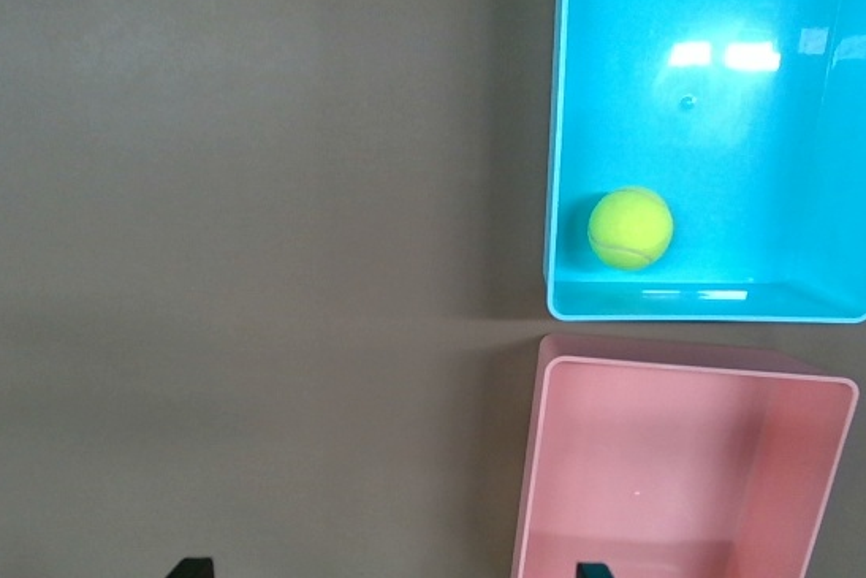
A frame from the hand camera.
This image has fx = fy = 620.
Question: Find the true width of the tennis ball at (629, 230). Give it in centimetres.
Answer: Something like 6.1 centimetres.

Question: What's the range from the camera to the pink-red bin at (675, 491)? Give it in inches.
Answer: Roughly 23.4 inches.

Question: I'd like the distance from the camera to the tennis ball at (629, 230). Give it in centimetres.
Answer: 43.5 centimetres from the camera.

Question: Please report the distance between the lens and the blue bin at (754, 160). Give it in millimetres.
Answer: Around 501 millimetres.

